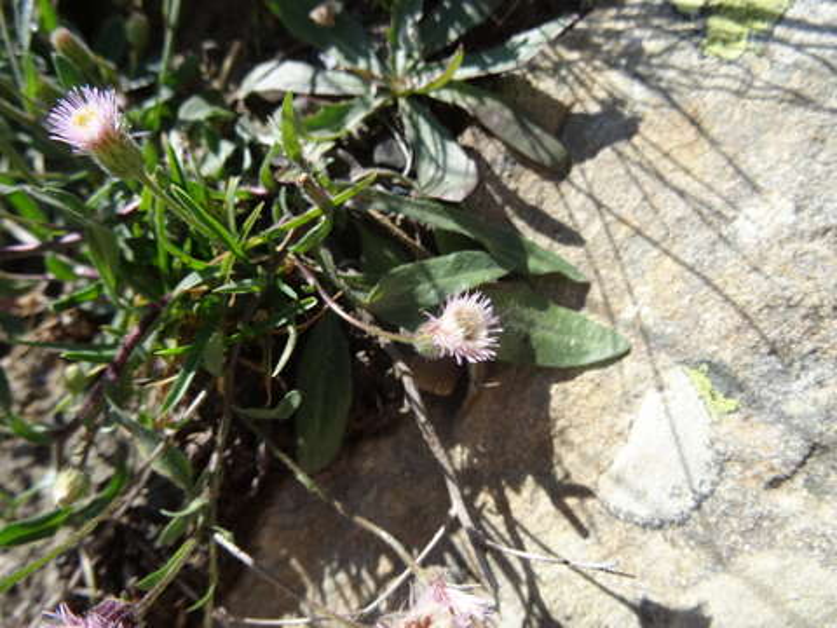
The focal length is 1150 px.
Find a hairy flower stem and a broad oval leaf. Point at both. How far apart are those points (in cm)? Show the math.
Hairy flower stem: at (346, 314), depth ≈ 22.9 cm
Broad oval leaf: at (480, 232), depth ≈ 23.5 cm
Difference in the image plane ≈ 3.2 cm
Depth difference = 23.5 - 22.9 = 0.6 cm
Straight-line distance = √(difference in the image plane² + depth difference²) = √(3.2² + 0.6²) = 3.3 cm
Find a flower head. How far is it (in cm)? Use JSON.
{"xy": [96, 129], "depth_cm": 21.1}
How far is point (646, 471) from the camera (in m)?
0.218
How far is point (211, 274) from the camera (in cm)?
23.1
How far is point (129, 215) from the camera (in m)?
0.257
